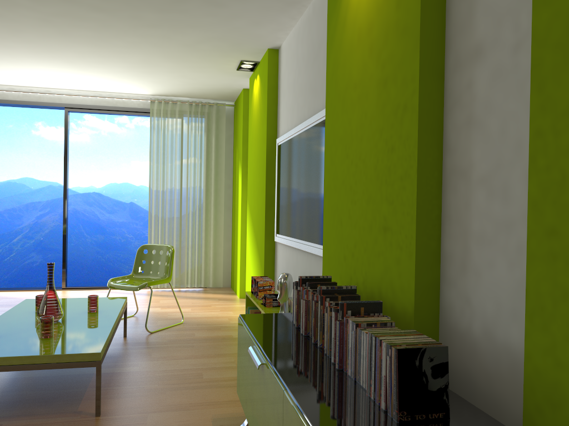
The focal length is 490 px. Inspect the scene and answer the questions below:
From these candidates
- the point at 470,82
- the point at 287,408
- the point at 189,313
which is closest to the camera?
the point at 287,408

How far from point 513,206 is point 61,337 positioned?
8.56 ft

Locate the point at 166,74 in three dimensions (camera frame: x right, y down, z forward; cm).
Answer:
(-133, -157, 555)

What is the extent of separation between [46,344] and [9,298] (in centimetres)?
368

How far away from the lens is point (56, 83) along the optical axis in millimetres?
6079

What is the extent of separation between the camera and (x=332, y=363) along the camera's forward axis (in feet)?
5.86

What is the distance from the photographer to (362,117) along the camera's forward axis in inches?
90.4

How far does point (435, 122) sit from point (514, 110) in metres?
0.39

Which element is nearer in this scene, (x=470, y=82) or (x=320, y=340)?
(x=470, y=82)

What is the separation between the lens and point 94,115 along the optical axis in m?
12.4

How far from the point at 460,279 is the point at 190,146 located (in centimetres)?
557

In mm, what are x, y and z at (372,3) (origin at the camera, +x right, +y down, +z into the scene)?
(393, -944, 2211)

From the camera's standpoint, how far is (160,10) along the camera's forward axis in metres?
3.76

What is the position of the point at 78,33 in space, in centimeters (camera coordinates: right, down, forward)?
(-179, -157, 428)

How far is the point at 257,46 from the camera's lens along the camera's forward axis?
14.9ft

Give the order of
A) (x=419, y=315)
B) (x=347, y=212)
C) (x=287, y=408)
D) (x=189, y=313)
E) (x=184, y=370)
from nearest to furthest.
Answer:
(x=287, y=408) < (x=419, y=315) < (x=347, y=212) < (x=184, y=370) < (x=189, y=313)

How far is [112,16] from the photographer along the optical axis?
3.90 m

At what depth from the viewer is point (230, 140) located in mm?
7018

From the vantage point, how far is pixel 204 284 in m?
6.82

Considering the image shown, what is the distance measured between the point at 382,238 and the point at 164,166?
5131 mm

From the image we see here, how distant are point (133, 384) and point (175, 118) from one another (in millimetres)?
4347

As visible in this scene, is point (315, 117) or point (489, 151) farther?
point (315, 117)

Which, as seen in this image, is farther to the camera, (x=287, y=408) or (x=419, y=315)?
(x=419, y=315)
